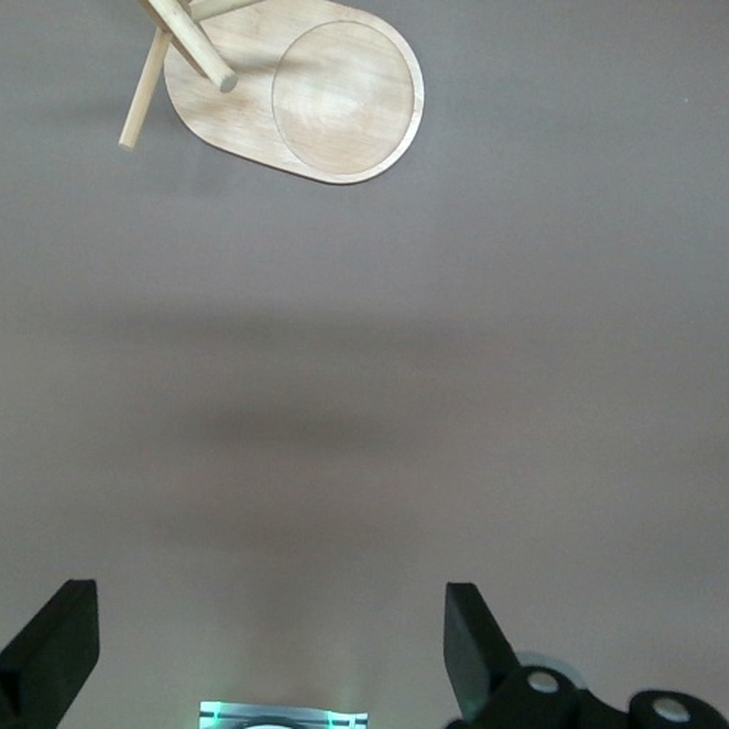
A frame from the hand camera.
**How far away is the light wooden board at (325, 105) from the hand's fingertips? (in mm) Answer in JSON.**
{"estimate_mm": 435}

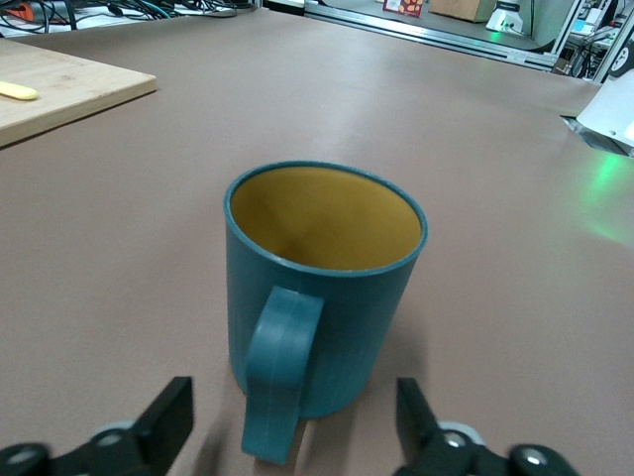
**How far away is the handle at (282, 337) from the hand's fingertips? (in mm) Answer in JSON.**
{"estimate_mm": 62}

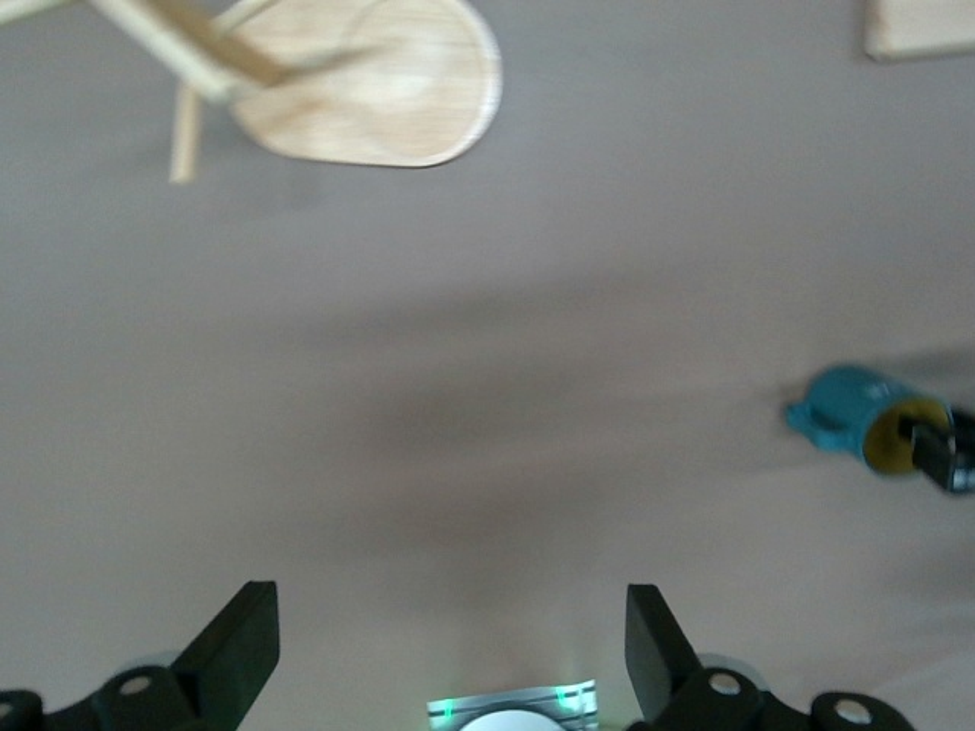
**How far away is the light wooden board at (398, 87) from the hand's fingertips? (in mm) Answer in JSON.**
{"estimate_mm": 430}

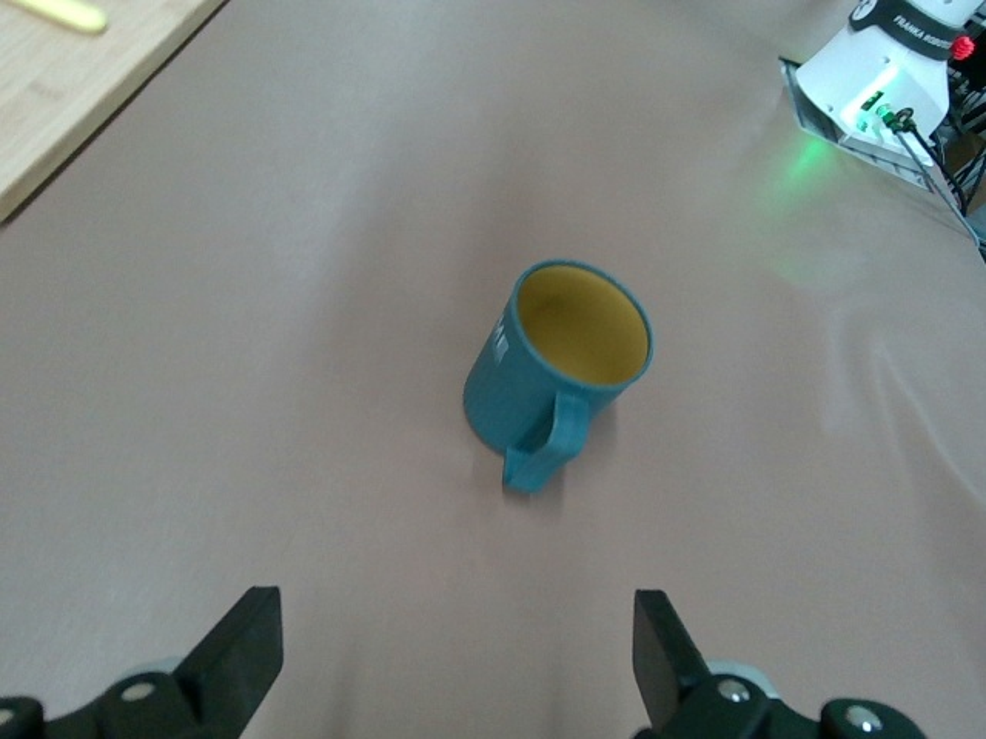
**How far away is the handle at (529, 470) from the hand's fingertips? (in mm) Answer in JSON.**
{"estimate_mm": 156}

